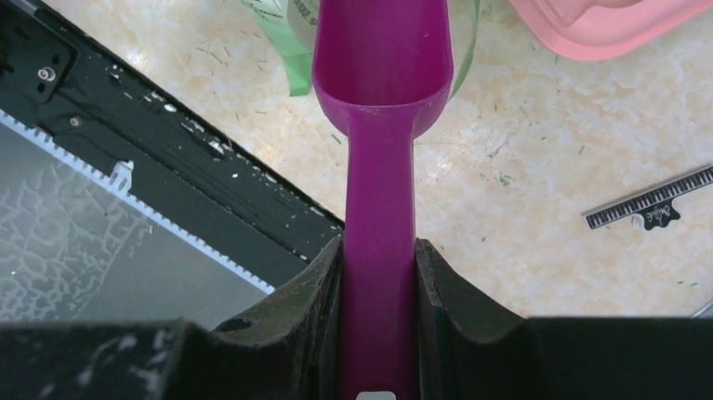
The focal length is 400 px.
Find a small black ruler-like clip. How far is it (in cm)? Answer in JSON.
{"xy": [650, 203], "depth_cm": 44.6}
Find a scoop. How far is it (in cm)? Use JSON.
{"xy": [381, 69], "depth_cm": 15.5}
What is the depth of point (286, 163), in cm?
44.0
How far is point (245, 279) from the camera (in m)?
0.48
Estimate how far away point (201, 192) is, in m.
0.45
